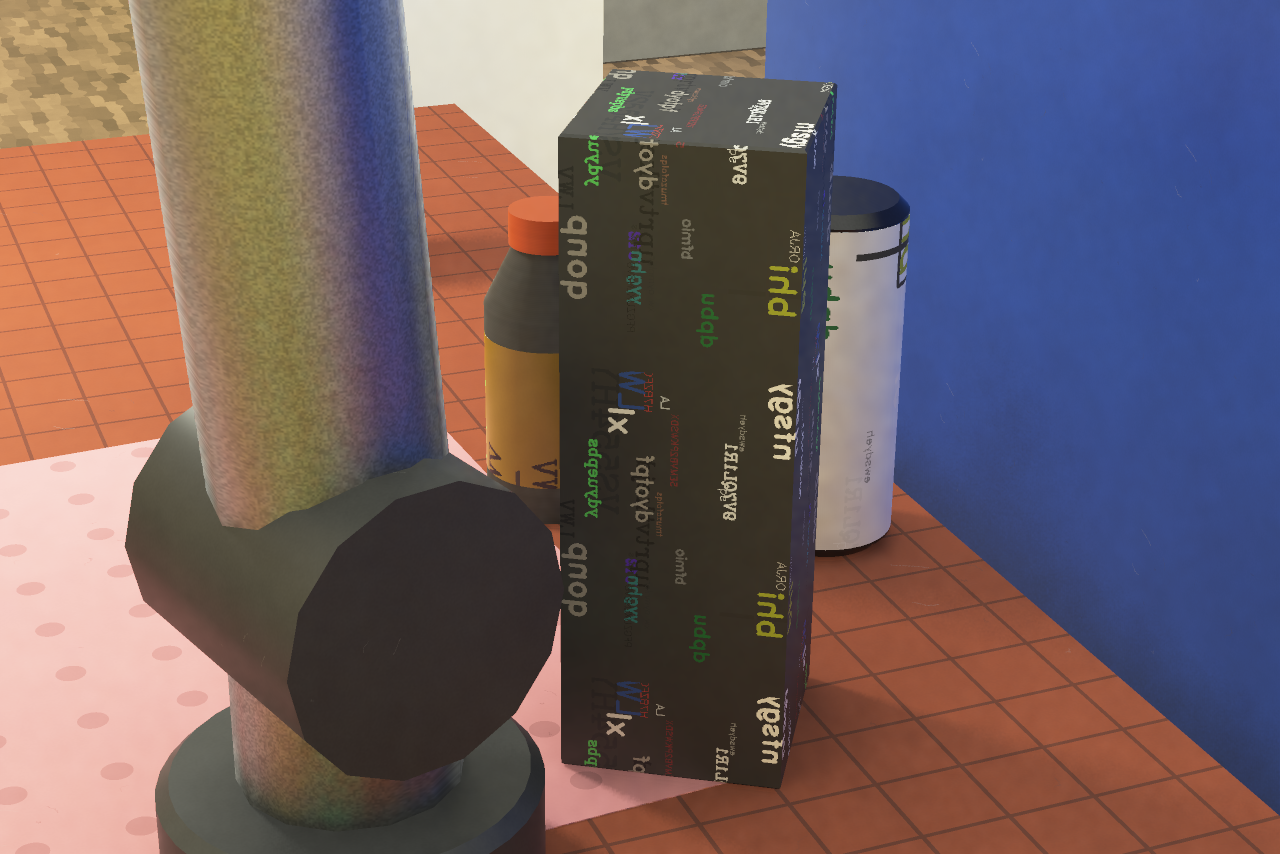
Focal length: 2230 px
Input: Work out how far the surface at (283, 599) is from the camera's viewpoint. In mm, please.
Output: The photo places the surface at (283, 599) at a depth of 553 mm.
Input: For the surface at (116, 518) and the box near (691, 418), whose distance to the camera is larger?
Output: Of the pair the surface at (116, 518) and the box near (691, 418), the one farther out is the surface at (116, 518).
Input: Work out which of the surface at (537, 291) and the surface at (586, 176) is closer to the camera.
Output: Between the surface at (537, 291) and the surface at (586, 176), the one more in the foreground is the surface at (586, 176).
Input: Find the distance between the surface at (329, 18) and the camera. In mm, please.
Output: The surface at (329, 18) has a depth from the camera of 513 mm.
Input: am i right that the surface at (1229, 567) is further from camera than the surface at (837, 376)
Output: yes
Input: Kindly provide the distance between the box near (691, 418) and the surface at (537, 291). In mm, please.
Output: A string stretched from the box near (691, 418) to the surface at (537, 291) would measure 190 mm.
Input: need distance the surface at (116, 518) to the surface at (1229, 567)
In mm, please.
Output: The 3D distance between the surface at (116, 518) and the surface at (1229, 567) comes to 523 mm.
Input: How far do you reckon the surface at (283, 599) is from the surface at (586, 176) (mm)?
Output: The estimated distance from the surface at (586, 176) to the surface at (283, 599) is 150 mm.
